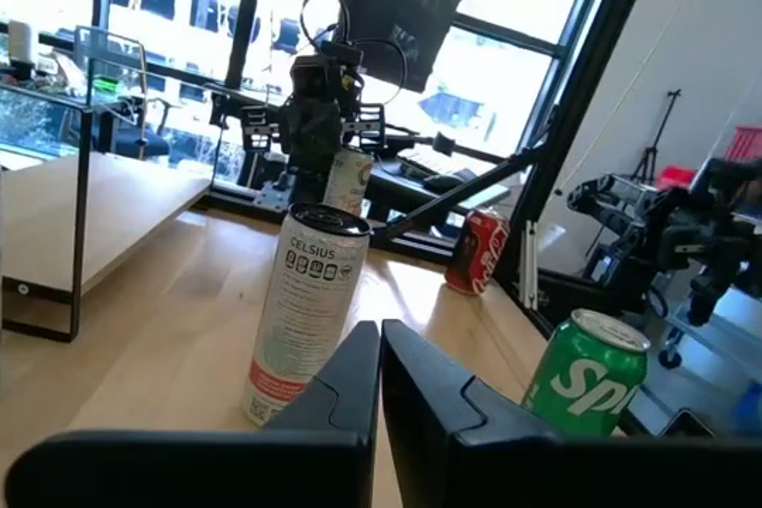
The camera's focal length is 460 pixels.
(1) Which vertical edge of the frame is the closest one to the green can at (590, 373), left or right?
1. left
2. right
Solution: 2.
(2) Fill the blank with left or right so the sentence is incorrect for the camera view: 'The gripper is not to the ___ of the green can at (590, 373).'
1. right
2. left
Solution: 2.
